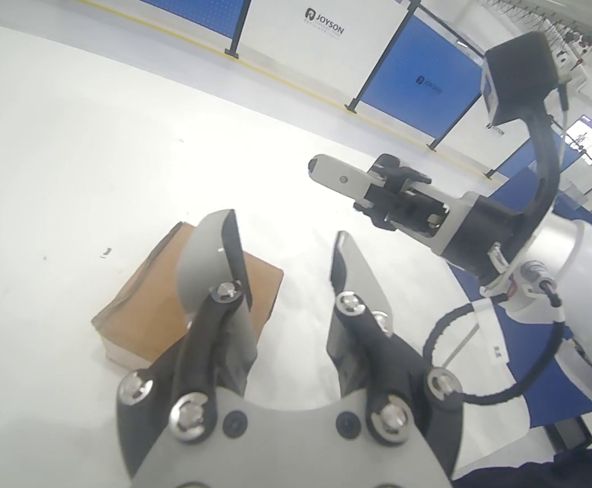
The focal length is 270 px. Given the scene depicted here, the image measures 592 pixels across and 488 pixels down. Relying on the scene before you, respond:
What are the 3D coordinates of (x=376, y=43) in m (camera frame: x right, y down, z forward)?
(0.838, -2.081, 2.664)

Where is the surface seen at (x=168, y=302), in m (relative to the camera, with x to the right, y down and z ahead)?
(-0.071, 0.033, 0.147)

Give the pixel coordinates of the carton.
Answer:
[171, 303]

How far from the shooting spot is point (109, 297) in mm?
207

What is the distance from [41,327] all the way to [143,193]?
0.158 metres

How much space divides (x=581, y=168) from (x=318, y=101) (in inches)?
178.21

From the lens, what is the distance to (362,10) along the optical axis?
242.7 cm

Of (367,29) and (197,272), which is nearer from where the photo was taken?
(197,272)

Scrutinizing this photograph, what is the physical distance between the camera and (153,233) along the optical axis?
0.261 meters

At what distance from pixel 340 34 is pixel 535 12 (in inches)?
182.08

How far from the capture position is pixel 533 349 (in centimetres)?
38.5

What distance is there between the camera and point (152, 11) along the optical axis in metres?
2.301

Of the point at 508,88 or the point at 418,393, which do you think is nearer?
the point at 418,393

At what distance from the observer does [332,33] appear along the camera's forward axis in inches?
101.14

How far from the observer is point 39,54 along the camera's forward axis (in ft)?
1.139

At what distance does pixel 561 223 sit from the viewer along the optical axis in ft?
0.533

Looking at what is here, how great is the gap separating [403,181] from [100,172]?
0.301 metres
